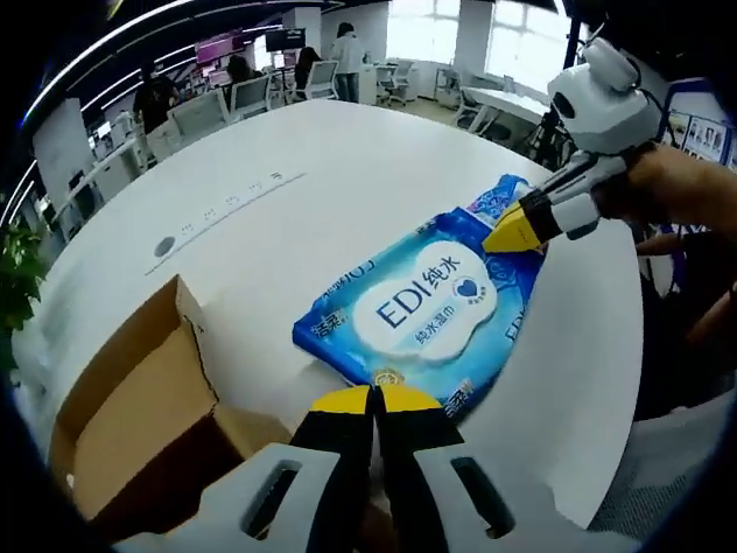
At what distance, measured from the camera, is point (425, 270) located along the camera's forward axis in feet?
0.57

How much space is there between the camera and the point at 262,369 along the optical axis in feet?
0.57

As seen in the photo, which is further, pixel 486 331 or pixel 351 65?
pixel 351 65

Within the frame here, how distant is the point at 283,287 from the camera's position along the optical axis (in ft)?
0.74

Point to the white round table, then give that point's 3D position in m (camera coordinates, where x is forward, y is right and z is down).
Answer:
(345, 149), at (0.421, -0.044, -0.238)

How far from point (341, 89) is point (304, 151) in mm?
3181

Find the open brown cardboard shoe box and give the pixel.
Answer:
(135, 406)

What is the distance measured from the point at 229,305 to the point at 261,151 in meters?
0.39

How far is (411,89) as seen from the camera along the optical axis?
357.4 cm

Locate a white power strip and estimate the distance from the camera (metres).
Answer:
[229, 210], 0.308 metres

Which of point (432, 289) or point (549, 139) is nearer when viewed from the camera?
point (432, 289)

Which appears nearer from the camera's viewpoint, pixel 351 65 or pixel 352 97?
pixel 351 65

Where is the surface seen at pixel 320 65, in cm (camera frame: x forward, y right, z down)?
(192.3, -55.6, -230.0)

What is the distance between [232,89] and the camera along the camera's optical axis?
145.6cm

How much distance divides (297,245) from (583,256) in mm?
383

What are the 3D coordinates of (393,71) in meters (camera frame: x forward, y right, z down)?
(3.187, 0.403, -3.575)

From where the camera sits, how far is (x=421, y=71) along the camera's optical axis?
345.1 centimetres

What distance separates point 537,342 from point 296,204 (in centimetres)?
32.1

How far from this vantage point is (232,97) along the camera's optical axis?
1.52 metres

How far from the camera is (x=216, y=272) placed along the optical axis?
0.780 feet
